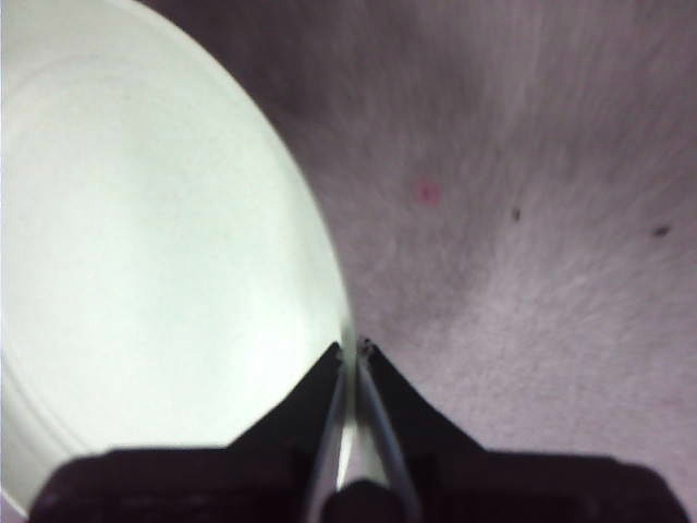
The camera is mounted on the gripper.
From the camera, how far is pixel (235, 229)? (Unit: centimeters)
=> 16.4 cm
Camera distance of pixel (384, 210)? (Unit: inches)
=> 8.3 in
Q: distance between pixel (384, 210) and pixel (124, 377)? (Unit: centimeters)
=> 12.4 cm
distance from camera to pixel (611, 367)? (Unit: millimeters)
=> 201 mm
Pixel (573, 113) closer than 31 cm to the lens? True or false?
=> true
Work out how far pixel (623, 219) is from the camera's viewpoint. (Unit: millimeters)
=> 190 mm
